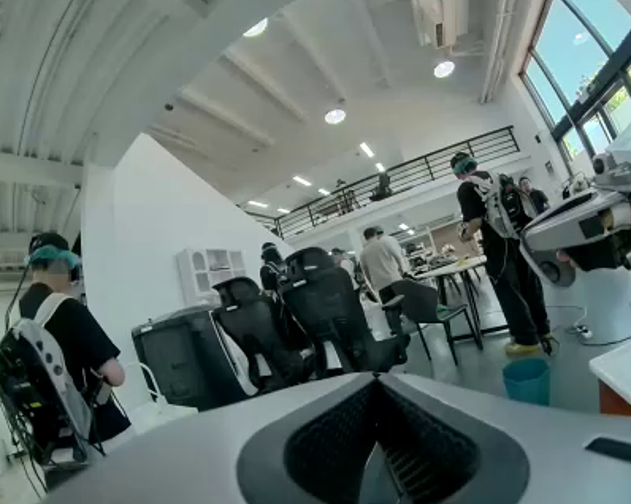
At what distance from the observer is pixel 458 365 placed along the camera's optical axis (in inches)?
60.80

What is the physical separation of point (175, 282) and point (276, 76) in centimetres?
555.4

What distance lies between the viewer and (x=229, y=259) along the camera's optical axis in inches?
146.24

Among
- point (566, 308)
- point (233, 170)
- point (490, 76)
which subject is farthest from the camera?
point (233, 170)

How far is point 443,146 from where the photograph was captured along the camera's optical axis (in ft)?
18.036

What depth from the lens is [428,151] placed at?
5683 mm

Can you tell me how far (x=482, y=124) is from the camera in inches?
193.76

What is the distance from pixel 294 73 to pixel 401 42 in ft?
9.116

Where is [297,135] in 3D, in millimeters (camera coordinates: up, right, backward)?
(3437, -650, -6882)

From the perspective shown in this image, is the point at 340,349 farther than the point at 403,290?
No

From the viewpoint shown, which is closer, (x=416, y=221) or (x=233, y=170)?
(x=416, y=221)

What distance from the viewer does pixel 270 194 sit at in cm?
795.5

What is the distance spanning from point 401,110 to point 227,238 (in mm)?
5418

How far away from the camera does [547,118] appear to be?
3.387 m

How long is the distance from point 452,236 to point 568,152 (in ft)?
11.678

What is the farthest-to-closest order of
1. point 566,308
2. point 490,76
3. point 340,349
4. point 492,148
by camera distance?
point 492,148
point 490,76
point 566,308
point 340,349

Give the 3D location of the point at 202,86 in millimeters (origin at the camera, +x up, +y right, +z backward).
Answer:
(3999, -2998, -5291)

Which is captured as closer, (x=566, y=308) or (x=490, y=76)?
(x=566, y=308)

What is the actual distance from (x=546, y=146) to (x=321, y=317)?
6.144 metres

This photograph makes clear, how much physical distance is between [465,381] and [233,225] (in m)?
4.009

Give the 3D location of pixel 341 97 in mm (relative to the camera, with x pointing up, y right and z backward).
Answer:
(4201, 521, -5892)

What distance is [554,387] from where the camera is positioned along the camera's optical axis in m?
0.782

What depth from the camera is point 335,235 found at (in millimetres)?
6961
